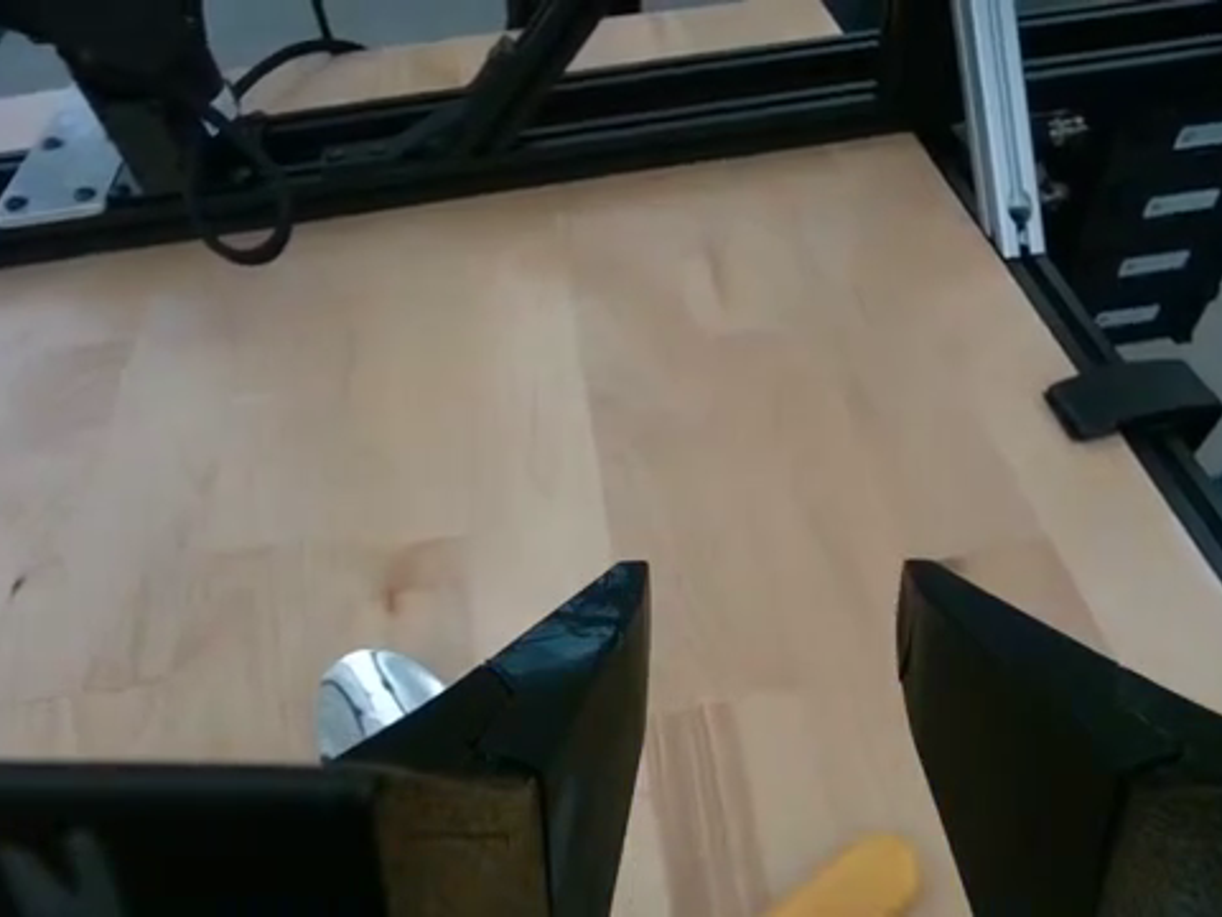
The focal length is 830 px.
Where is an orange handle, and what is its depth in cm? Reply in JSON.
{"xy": [851, 877], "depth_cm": 20.5}
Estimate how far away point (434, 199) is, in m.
0.402
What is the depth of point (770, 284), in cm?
35.5
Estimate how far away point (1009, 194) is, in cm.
35.7
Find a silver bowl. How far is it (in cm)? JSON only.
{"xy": [375, 689], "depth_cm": 22.7}
